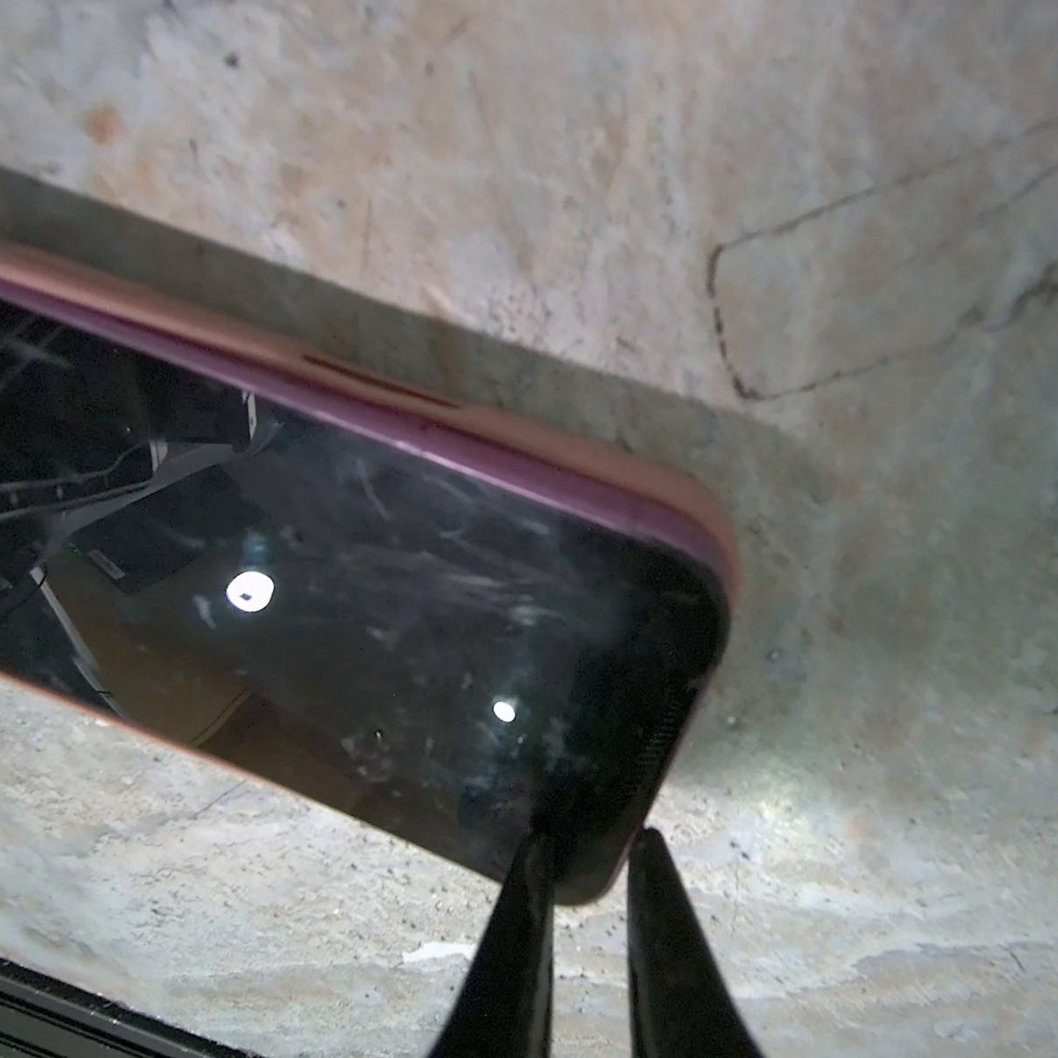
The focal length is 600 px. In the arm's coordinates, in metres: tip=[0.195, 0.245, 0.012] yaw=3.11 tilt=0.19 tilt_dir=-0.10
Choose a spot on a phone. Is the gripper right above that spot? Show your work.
Phone: at (377, 589)
Going straight down, the gripper lands at: (596, 775)
Error right in the picture ≈ -0.027 m
Error up in the picture ≈ 0.044 m
Picture right, in the arm's axes = (cos(yaw), sin(yaw)) = (cos(3.11), sin(3.11)) = (-1.000, 0.032)
Picture up, in the arm's axes = (-sin(yaw), cos(yaw)) = (-0.032, -1.000)
Move = error right × picture right + error up × picture up = -0.027 × (-1.000, 0.032) + 0.044 × (-0.032, -1.000) = (0.026, -0.045) m
Goal = tip + move = (0.195, 0.245) + (0.026, -0.045) = (0.221, 0.200) m
Length of the move = √(0.026² + (-0.045)²) = 0.052 m
Lined up (within 0.02 m)? 0.052 ≥ 0.02, so no
